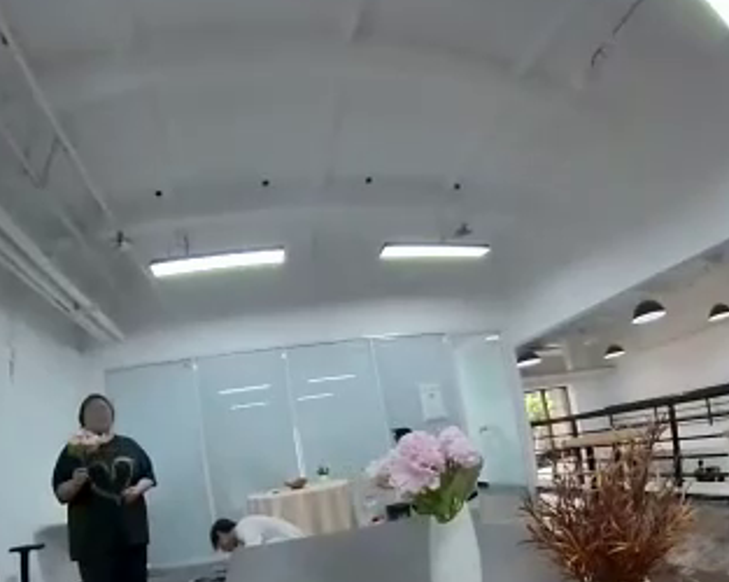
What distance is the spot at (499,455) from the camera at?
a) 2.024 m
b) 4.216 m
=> b
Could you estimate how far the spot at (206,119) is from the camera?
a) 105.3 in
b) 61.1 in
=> a
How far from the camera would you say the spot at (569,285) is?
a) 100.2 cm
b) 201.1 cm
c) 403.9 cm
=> c
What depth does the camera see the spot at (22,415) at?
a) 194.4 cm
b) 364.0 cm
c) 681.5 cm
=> a
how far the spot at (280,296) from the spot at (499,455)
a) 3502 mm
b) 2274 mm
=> a
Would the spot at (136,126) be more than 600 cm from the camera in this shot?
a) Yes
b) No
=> b
